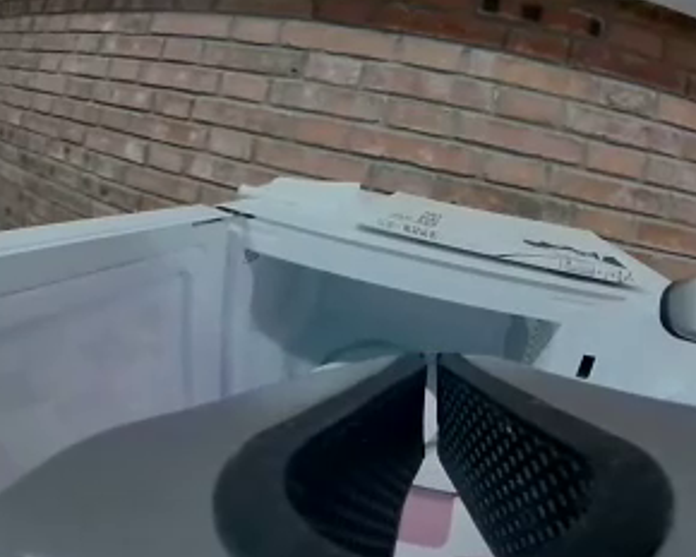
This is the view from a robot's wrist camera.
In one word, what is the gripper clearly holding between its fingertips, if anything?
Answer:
Nothing
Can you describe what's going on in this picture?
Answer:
A gripper with dark, textured finger pads reaches toward a white, box-like appliance that looks like a microwave with its door swung open to the left. Some papers or flat packaging with printing on them lie on top of it. Behind everything is a brick wall, which looks curved through the wide-angle lens.
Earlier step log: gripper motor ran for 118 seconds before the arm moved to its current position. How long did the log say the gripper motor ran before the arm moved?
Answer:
The log said the gripper motor ran for 118 seconds.
Camera distance of the microwave at (433, 258)? Answer in a sentence.
Answer:
The distance between the lens and the microwave at (433, 258) is 27.5 cm.
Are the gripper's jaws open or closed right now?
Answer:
The jaws look almost fully closed, with only a narrow gap between their tips.
